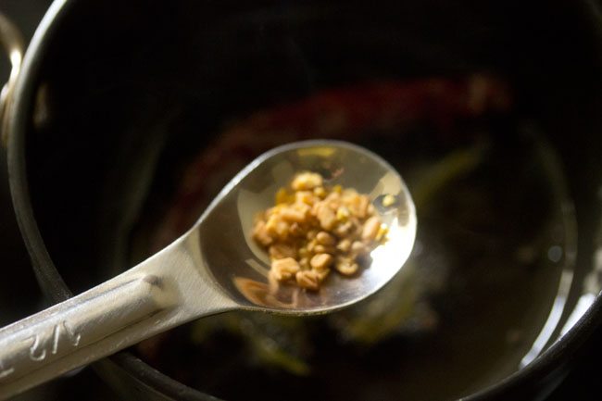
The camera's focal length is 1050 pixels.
<question>Width of the pile of seeds located at column 317, row 231 please. [millimeters]</question>
<answer>19</answer>
<question>How wide is the spoon bowl located at column 260, row 196 from the gripper's point of view (millimeters)?</question>
<answer>27</answer>
<question>What's the depth of the spoon bowl located at column 260, row 196 in this frame (millimeters)?</question>
<answer>171</answer>
